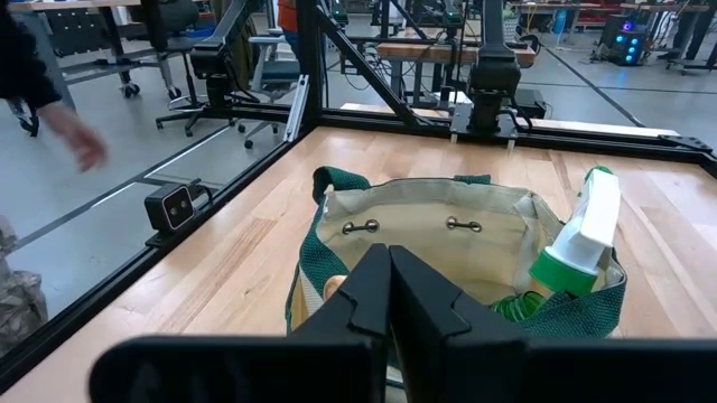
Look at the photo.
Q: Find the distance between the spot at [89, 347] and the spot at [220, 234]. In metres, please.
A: 0.174m
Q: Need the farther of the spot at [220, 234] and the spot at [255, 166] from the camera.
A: The spot at [255, 166]
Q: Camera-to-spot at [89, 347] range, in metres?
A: 0.302m
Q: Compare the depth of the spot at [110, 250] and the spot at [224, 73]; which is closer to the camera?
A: The spot at [224, 73]
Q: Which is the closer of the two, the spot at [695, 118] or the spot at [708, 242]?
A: The spot at [708, 242]
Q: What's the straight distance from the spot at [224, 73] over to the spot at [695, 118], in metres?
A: 4.038m
